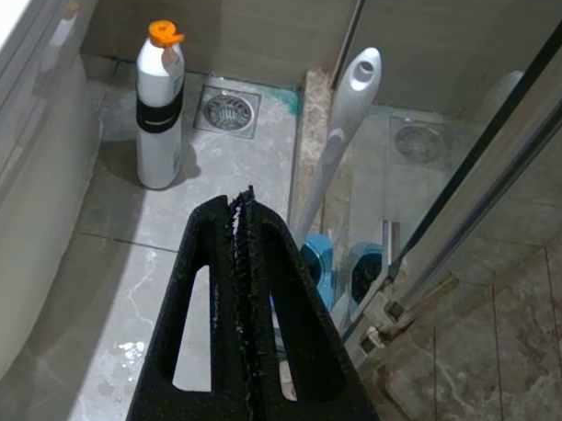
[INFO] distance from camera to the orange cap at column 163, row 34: 26.9 inches
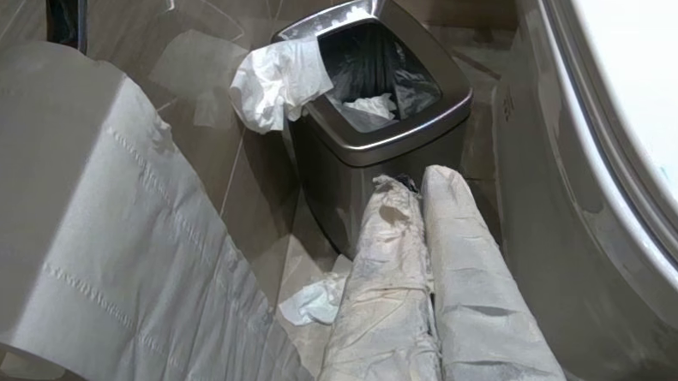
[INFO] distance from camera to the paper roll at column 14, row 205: 6.7 inches
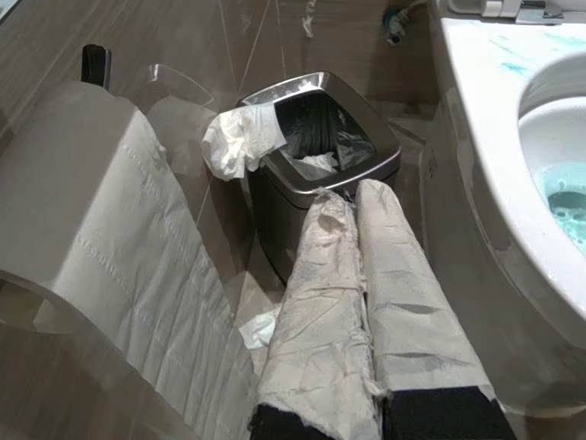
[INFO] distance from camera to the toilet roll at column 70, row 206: 8.1 inches
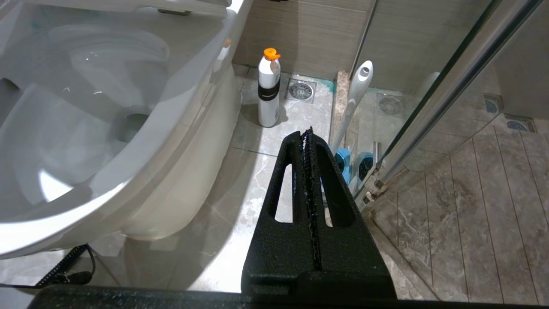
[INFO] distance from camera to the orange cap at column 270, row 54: 26.8 inches
